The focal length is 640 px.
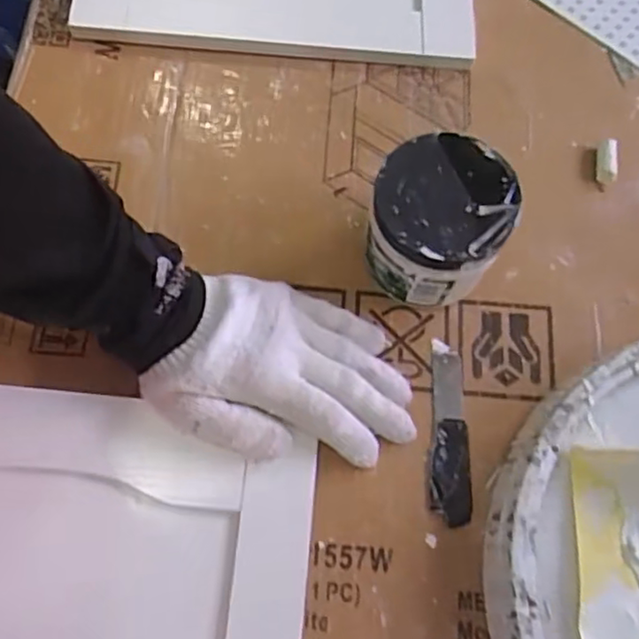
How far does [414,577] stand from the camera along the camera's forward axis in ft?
1.190

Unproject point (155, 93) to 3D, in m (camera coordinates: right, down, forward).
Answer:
(-0.119, -0.163, 0.461)

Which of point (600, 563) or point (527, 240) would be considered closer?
point (600, 563)

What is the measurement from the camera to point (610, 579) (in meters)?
0.339

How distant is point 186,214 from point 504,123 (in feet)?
0.764

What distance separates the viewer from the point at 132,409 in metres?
0.374

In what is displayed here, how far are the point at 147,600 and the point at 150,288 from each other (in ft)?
0.549

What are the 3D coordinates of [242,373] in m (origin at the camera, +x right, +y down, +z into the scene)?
(-0.042, 0.030, 0.347)

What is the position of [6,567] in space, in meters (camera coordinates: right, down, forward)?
(-0.170, 0.135, 0.346)

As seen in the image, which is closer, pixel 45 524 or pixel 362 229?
pixel 45 524

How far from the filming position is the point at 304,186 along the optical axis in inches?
17.37

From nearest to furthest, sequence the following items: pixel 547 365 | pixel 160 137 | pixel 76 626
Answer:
pixel 76 626 → pixel 547 365 → pixel 160 137

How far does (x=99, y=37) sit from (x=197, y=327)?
0.255 metres

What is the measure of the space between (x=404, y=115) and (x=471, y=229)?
0.147m

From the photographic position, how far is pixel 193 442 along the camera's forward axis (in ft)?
1.211

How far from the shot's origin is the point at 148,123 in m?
0.453

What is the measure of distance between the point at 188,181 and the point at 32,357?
6.07 inches

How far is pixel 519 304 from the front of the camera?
41.3cm

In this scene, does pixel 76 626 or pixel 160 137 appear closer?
pixel 76 626

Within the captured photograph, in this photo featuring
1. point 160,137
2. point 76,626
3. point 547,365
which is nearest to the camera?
point 76,626

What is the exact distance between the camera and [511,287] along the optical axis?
1.365 ft

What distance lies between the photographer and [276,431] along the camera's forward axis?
356 mm

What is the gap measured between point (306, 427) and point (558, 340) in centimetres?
17.2
